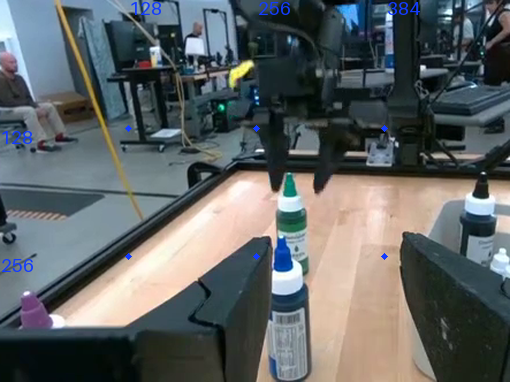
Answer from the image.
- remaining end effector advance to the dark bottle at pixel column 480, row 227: 8 inches
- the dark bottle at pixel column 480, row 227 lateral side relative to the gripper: right
